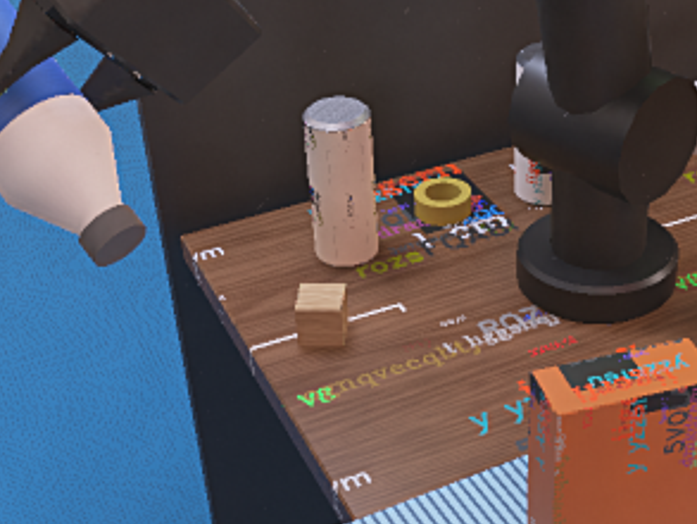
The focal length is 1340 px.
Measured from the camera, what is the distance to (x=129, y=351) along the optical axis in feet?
6.762

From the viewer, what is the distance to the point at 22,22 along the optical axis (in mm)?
612

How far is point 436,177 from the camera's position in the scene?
48.76 inches

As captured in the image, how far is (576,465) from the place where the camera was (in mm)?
703

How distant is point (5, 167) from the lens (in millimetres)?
633
